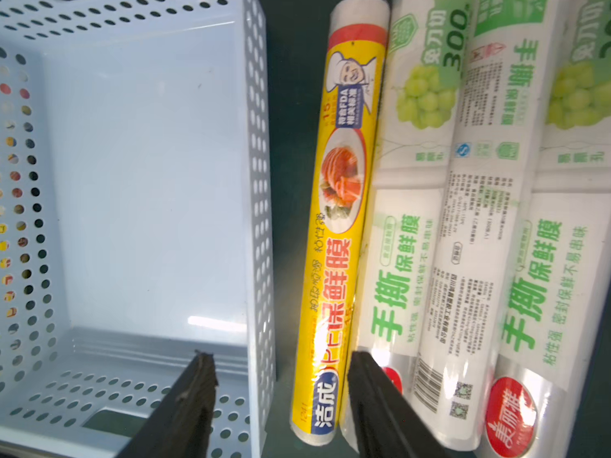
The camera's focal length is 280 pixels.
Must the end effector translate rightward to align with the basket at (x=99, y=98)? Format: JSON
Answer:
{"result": false}
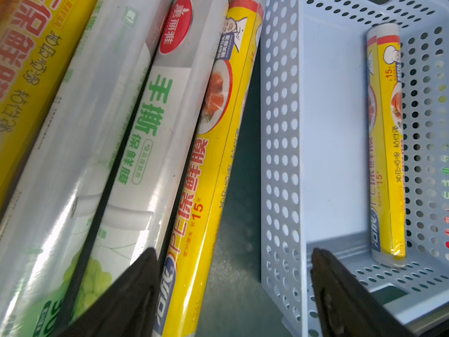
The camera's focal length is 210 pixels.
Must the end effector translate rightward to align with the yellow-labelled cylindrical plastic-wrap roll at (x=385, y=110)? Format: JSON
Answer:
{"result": true}
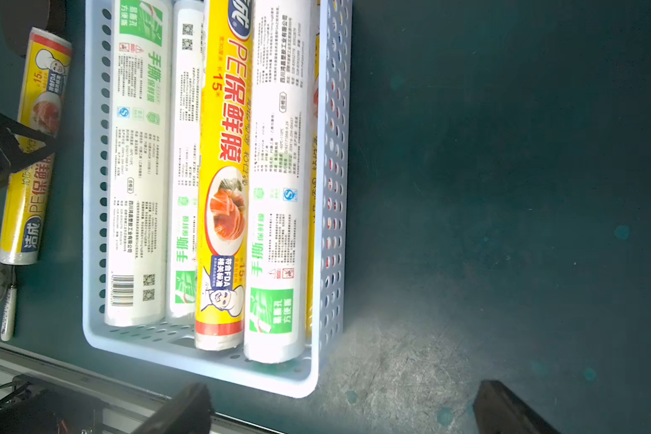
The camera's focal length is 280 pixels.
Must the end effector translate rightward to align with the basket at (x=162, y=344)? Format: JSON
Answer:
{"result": false}
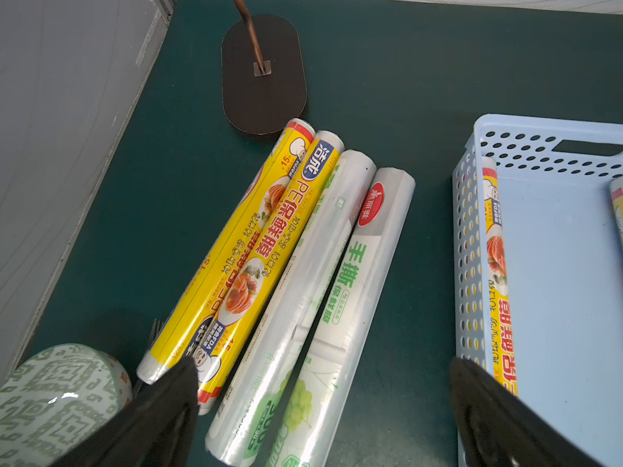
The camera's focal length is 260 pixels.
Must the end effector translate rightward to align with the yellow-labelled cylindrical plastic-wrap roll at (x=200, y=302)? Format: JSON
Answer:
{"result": false}
